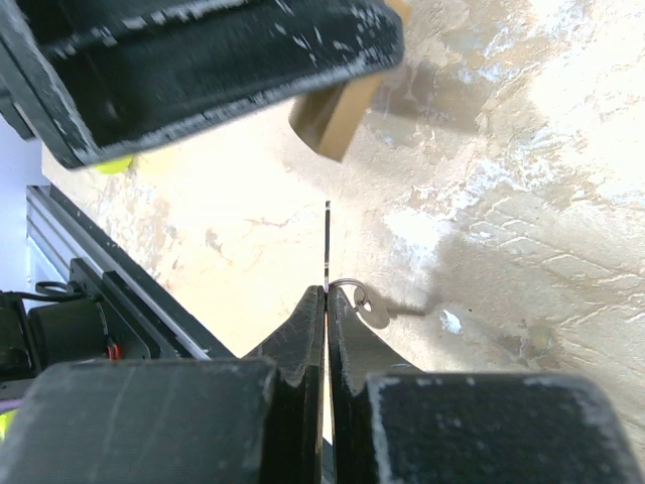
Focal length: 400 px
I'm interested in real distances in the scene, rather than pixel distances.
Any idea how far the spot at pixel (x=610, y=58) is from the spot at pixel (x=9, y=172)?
67.7 cm
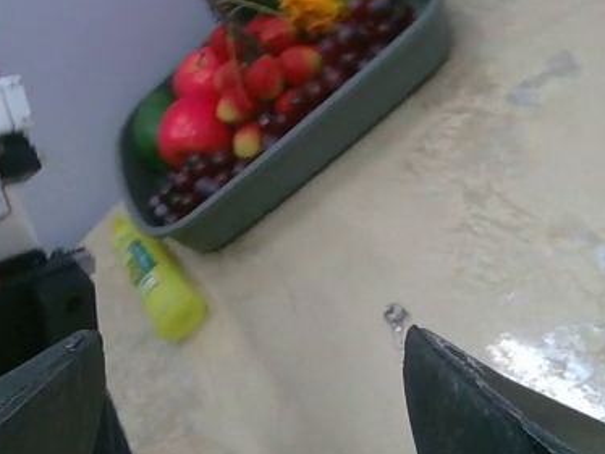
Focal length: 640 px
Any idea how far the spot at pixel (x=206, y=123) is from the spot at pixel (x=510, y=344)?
35.8 cm
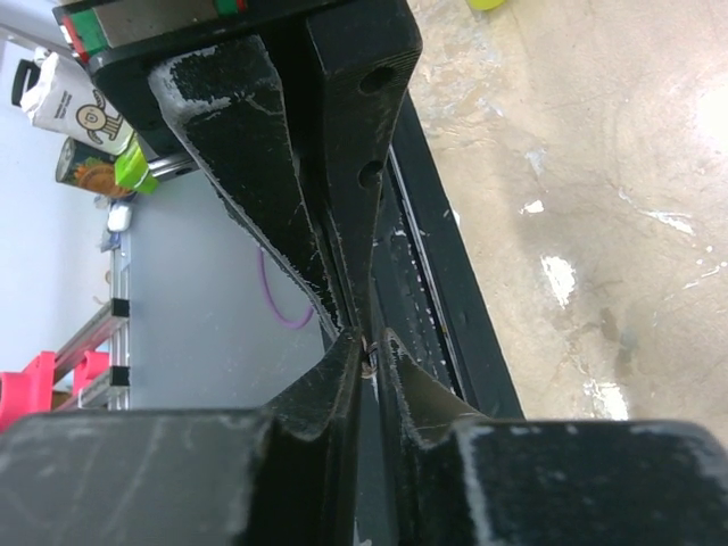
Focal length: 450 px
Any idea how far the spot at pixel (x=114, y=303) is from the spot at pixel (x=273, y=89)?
71.7 cm
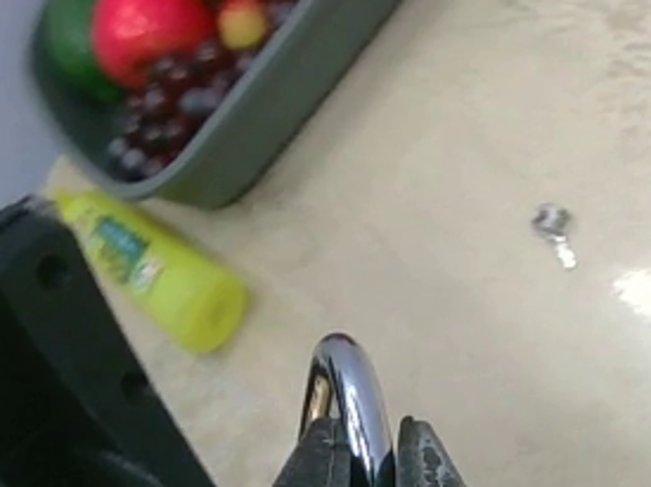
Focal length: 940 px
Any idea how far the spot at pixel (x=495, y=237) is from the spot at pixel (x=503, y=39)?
11.2 cm
